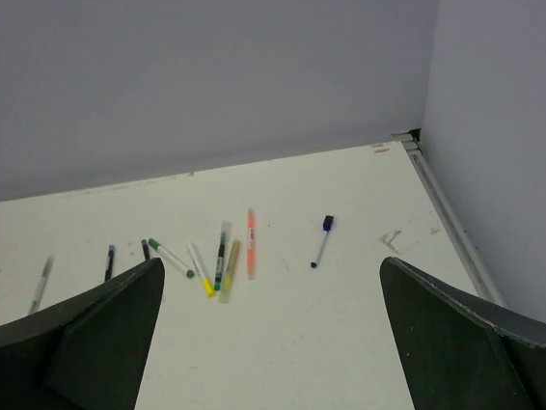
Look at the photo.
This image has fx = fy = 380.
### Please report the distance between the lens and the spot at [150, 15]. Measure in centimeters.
63.0

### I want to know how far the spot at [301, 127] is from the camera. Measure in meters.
0.799

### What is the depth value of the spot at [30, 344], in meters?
0.069

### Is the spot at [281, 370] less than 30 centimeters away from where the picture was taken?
no

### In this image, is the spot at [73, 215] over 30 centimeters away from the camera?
yes

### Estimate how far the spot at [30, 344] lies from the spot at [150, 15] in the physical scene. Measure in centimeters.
67.6

